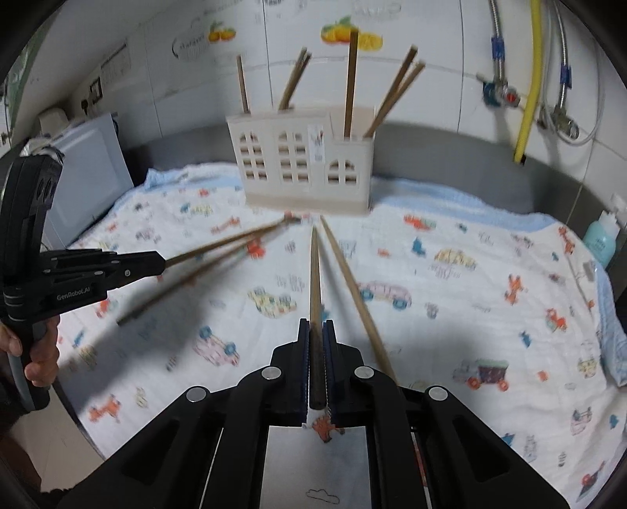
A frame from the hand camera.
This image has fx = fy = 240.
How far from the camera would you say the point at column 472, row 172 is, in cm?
32.2 centimetres
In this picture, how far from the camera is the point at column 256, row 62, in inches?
12.3 inches
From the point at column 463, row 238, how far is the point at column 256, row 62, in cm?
45.1 centimetres
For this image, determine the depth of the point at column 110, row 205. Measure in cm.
45.0 centimetres
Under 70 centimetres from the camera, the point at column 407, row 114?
yes
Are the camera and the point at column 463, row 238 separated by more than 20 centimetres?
yes
